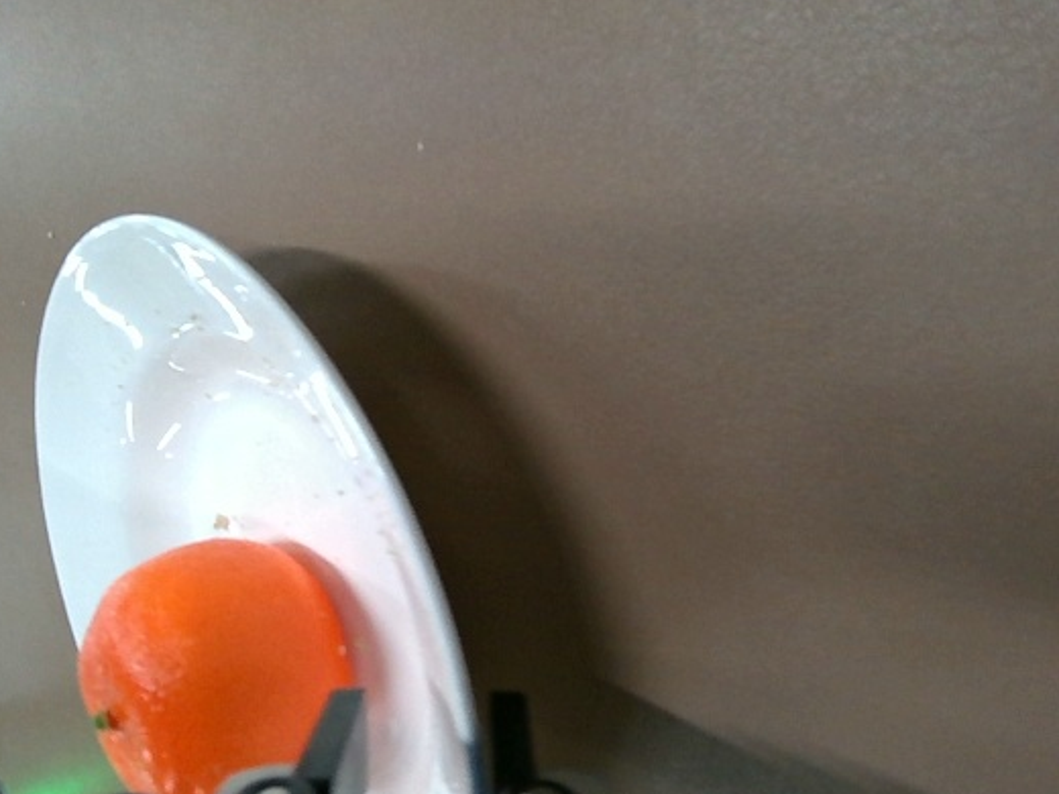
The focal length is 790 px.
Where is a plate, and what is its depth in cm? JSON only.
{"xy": [196, 418], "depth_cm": 21.9}
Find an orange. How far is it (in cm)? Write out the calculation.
Position in the image: (214, 648)
Edges: (99, 728), (328, 601)
Size in the image = √((328 − 99)² + (728 − 601)²) = 262 px
True size ≈ 6.2 cm
Distance from the camera = focal length × true size / size in the image = 790 × 6.2 / 262 = 18.7 cm
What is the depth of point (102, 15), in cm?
24.0
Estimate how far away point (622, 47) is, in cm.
13.0
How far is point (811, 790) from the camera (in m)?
0.138
